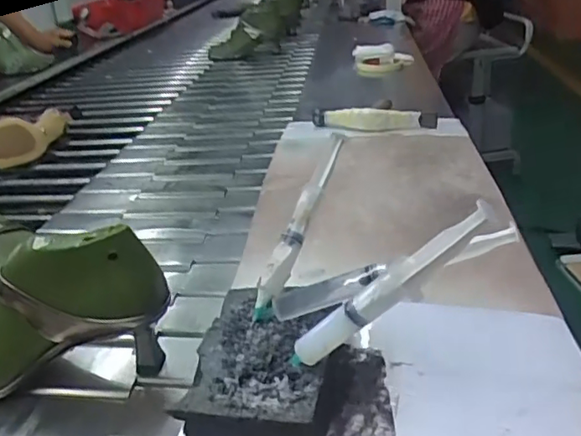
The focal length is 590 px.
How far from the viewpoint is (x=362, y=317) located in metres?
0.315

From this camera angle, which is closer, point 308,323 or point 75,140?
point 308,323

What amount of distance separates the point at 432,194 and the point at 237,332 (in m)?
0.313

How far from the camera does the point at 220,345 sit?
36.6cm

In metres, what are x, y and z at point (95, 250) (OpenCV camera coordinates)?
(-0.143, 0.024, 0.426)

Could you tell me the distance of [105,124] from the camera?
1217 millimetres

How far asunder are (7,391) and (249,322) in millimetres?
221

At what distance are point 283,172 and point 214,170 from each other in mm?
205

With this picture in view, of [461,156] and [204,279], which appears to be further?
[461,156]

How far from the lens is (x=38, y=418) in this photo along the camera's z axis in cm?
44.9

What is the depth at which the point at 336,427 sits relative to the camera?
34.5cm

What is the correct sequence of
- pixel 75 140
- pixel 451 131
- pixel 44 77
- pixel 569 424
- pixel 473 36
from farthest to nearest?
1. pixel 473 36
2. pixel 44 77
3. pixel 75 140
4. pixel 451 131
5. pixel 569 424

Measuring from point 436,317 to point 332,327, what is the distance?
5.21 inches

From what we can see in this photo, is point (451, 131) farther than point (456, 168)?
Yes

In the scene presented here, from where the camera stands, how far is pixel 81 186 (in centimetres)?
87.7

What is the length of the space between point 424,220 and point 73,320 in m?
0.322

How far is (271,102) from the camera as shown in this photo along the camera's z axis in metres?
1.249

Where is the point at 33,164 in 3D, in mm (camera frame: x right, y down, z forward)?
(-442, -92, 992)

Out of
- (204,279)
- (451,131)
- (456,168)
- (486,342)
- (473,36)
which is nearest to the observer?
(486,342)

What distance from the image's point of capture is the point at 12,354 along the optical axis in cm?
44.1

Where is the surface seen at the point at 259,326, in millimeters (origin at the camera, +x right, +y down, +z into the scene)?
(-20, 71, 386)

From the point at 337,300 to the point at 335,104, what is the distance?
106.3 centimetres

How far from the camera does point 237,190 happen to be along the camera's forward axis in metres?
0.810
